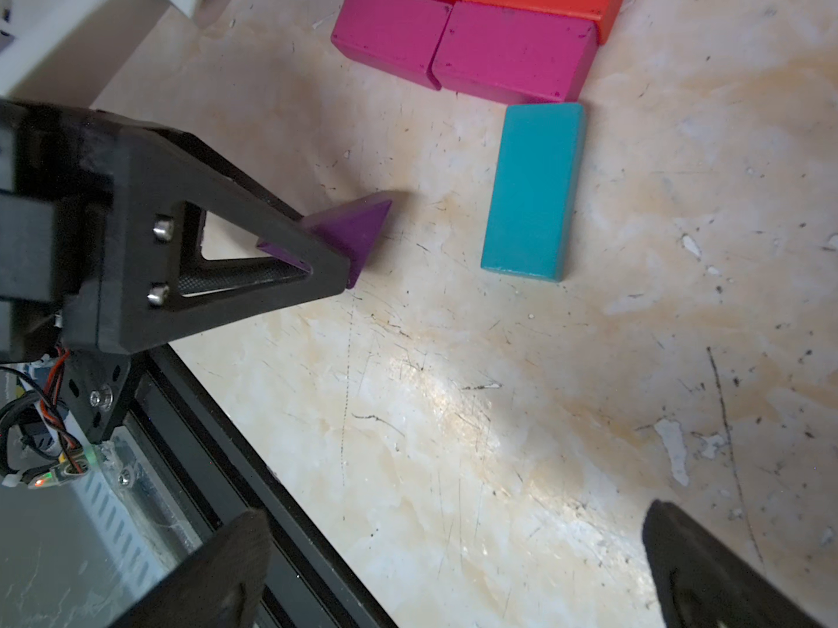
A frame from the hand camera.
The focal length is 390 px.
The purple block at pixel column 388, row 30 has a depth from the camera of 17.8 cm.
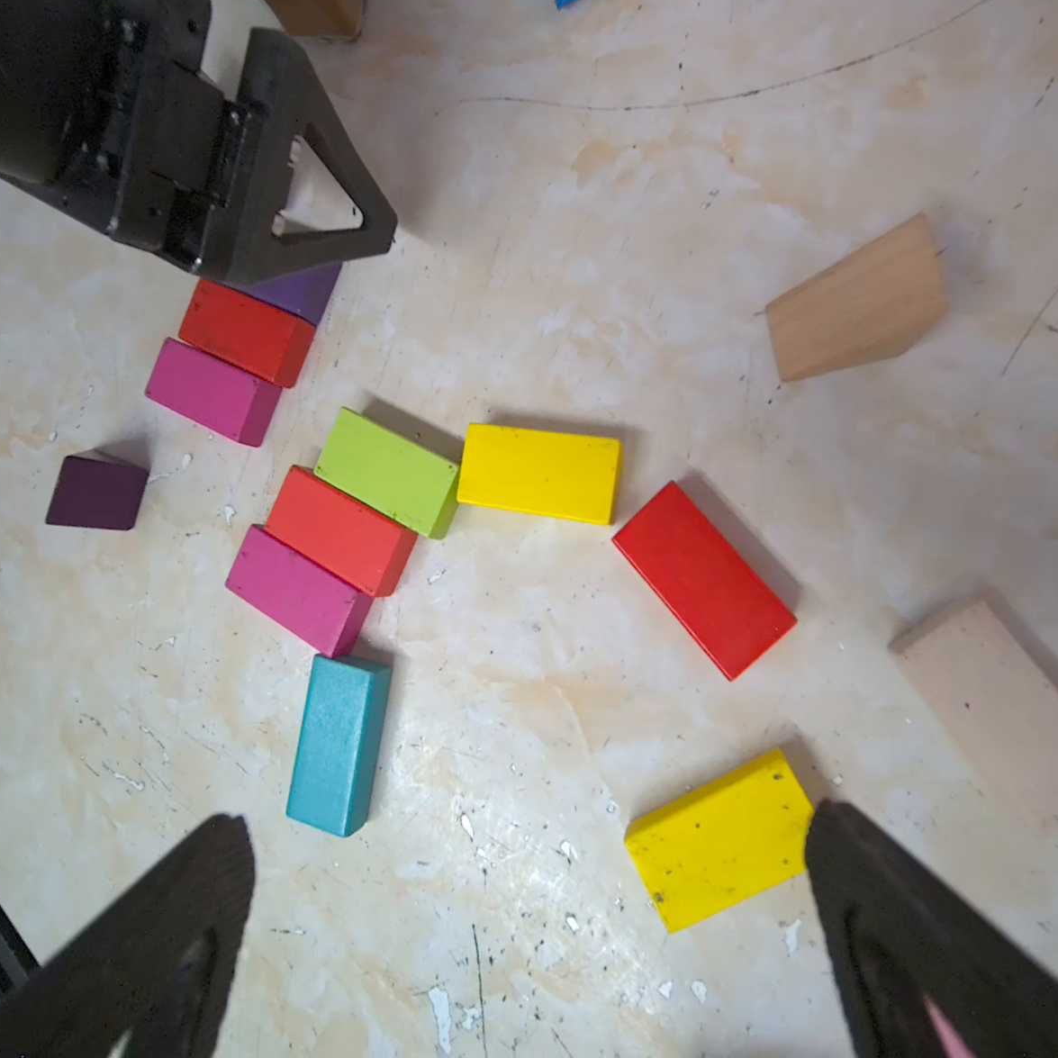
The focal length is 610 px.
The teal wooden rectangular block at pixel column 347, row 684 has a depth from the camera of 24.3 cm.
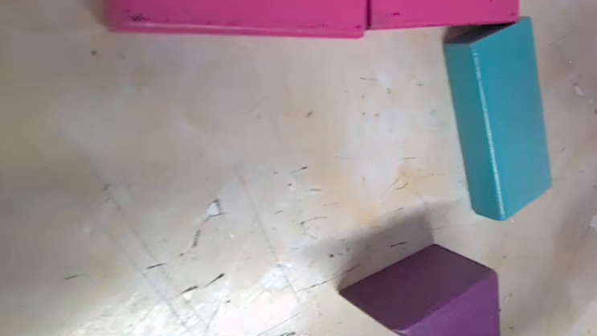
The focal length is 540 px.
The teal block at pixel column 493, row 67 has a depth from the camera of 17.5 cm.
